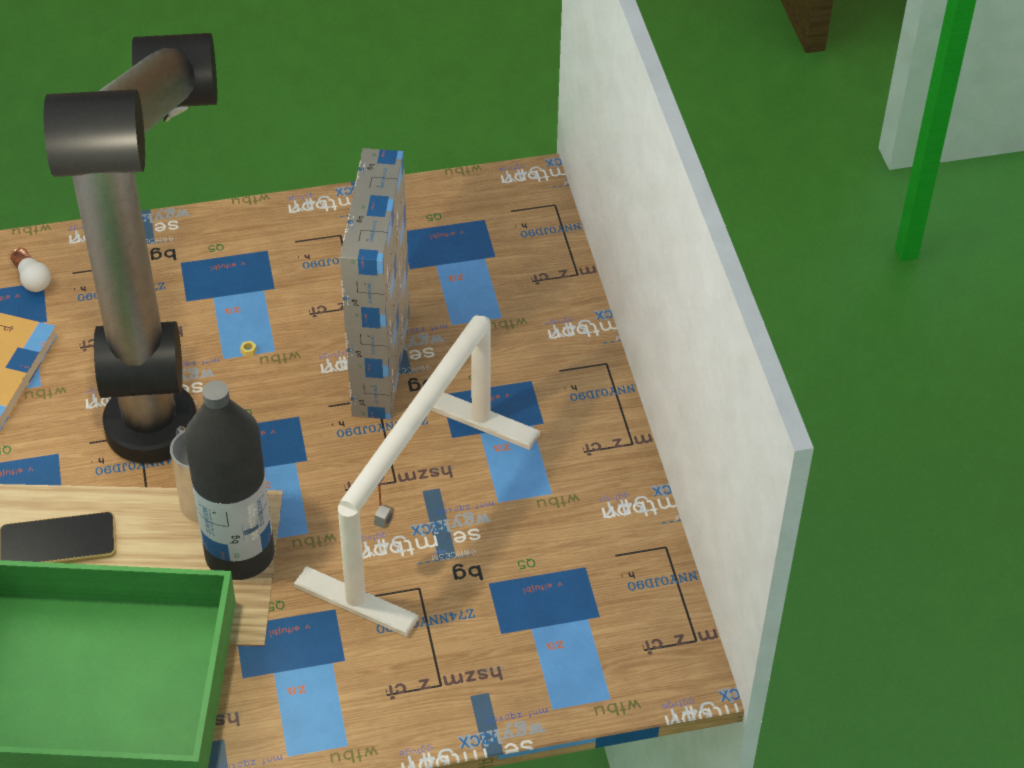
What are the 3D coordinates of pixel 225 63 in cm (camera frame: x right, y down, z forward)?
(-65.0, -72.7, 466.4)

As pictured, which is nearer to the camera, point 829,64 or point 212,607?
point 212,607

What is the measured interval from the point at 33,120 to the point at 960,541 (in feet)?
7.22

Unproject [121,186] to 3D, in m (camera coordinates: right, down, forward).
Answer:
(-0.447, -0.226, 2.354)

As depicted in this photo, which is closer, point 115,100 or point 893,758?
point 115,100

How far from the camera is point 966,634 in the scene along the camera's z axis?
366.2cm

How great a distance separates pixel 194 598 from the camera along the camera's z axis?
252.8 centimetres

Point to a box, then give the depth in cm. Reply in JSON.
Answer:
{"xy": [375, 282], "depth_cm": 254.3}

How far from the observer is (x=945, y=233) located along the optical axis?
14.198ft

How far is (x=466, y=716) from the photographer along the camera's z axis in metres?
2.44

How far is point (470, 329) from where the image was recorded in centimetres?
257.0

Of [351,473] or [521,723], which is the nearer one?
[521,723]

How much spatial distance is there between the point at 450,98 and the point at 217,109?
0.52 meters

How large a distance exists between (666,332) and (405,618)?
1.568 ft

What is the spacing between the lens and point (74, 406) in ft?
9.02

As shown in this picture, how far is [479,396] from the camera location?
8.800 ft

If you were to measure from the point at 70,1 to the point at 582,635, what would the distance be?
281.5 centimetres

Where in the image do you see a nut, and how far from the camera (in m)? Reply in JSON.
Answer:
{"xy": [384, 516], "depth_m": 2.488}

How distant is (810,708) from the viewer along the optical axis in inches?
140.06
